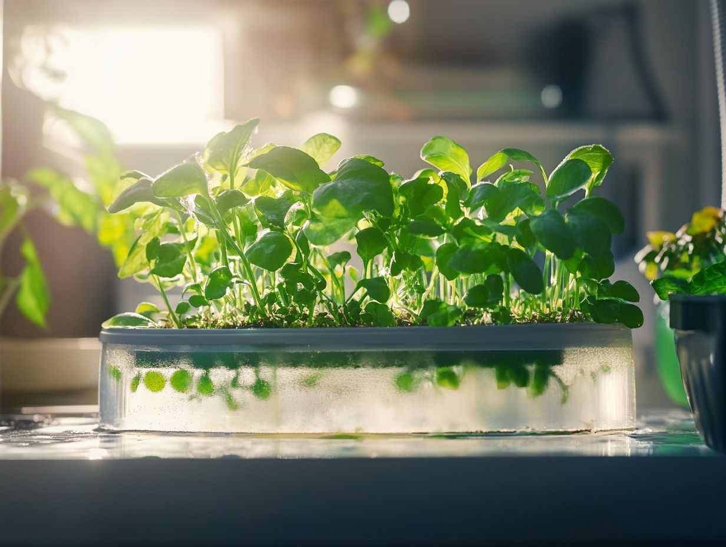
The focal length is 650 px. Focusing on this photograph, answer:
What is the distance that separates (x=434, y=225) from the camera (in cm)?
53

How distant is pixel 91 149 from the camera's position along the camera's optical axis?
233 centimetres

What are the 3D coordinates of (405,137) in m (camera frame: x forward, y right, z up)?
(2.89, 0.19, 0.60)

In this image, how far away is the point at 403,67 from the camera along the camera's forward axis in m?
2.95

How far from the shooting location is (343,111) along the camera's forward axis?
2.86 metres

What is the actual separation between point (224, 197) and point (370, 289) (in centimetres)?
14

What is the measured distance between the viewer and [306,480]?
16.0 inches

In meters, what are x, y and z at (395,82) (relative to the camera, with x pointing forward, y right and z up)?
(2.93, 0.14, 0.86)

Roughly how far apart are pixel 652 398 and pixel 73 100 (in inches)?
105

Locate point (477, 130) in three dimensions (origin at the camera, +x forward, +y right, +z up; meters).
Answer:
(2.89, 0.51, 0.63)

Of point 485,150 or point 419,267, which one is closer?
point 419,267

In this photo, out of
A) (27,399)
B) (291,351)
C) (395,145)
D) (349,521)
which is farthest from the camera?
(395,145)

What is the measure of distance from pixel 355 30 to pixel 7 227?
1870 mm

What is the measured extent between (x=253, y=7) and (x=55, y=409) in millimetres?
2537

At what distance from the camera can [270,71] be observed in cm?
296

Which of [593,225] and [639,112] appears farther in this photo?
[639,112]

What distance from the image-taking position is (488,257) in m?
0.52

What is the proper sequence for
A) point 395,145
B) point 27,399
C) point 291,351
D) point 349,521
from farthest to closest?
point 395,145
point 27,399
point 291,351
point 349,521

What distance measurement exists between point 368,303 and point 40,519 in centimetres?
30

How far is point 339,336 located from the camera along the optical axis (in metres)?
0.50

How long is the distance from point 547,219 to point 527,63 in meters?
2.81

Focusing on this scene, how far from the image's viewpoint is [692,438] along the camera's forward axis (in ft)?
1.69

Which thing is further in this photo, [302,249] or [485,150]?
[485,150]
